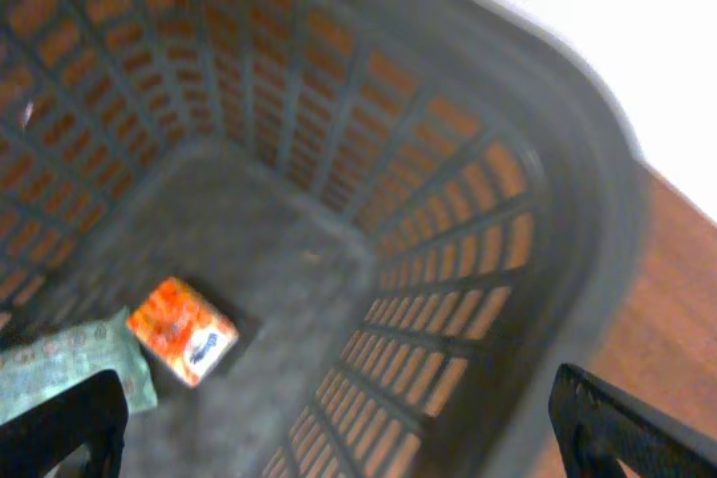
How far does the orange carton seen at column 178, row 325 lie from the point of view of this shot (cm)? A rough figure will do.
about 34 centimetres
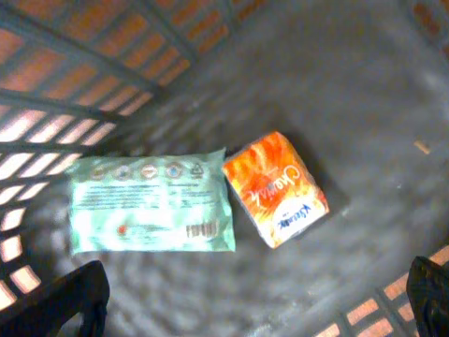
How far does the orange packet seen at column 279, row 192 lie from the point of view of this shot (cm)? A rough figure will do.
about 22 centimetres
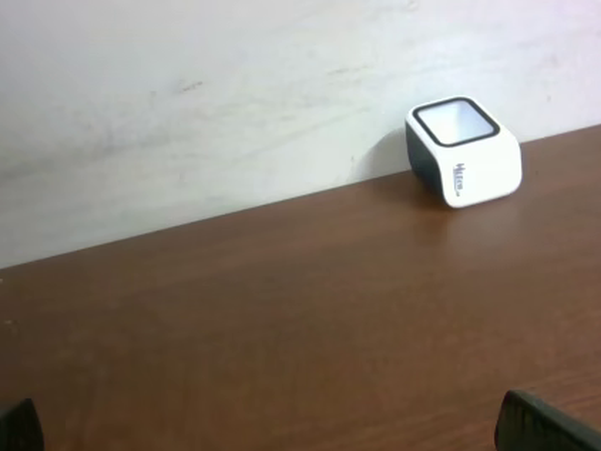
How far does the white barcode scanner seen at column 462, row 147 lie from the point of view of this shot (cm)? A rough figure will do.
about 49 centimetres
